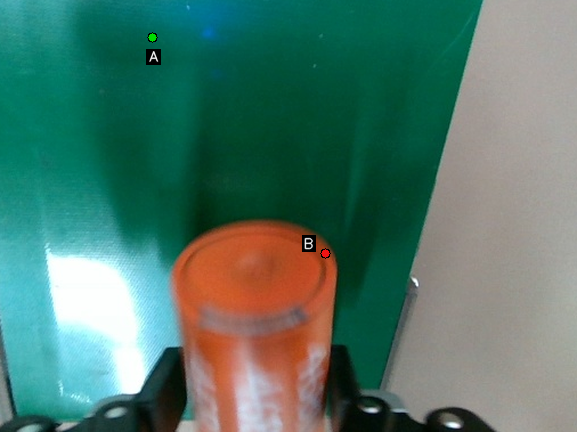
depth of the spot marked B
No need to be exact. about 138 mm
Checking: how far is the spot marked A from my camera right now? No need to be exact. about 123 mm
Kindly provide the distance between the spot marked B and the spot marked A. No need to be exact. about 82 mm
